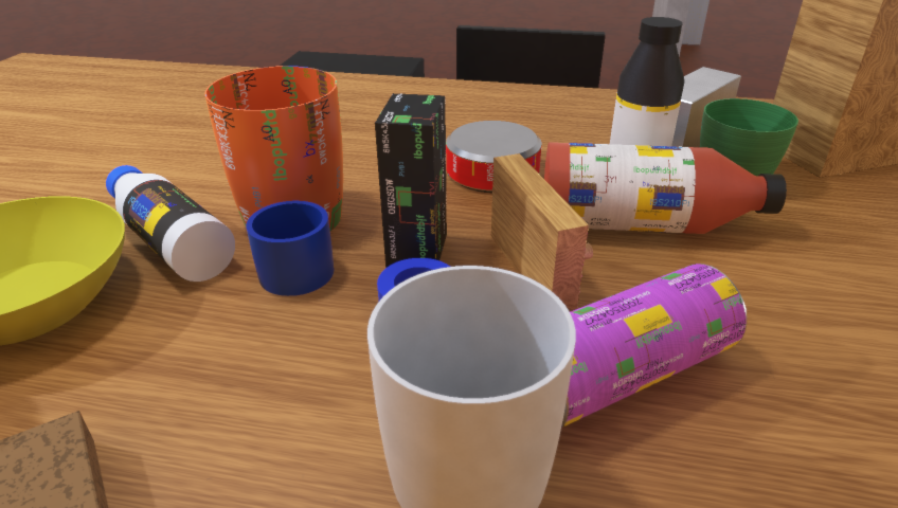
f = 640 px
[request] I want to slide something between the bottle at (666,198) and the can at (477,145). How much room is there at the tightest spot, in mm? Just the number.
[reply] 23
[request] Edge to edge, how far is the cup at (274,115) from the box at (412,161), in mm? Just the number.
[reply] 45
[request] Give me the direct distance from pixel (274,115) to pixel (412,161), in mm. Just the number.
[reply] 99
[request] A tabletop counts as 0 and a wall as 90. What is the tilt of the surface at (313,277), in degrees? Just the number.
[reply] 88
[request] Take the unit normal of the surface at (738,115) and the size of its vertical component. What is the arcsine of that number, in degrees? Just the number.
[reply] 5
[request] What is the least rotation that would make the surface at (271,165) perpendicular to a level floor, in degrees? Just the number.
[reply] 2
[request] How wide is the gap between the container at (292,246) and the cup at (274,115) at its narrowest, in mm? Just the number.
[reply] 7
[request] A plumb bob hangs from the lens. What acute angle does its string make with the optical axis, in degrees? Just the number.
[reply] 56
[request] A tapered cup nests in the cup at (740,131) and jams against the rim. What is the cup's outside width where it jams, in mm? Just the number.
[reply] 71
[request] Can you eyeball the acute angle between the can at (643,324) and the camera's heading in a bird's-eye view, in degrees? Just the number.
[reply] 62
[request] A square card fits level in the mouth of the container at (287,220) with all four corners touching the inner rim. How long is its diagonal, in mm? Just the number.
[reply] 47
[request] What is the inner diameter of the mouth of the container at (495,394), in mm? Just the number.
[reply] 81
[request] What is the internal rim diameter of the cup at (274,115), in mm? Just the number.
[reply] 90
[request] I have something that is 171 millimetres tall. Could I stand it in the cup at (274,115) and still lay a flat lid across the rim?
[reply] no
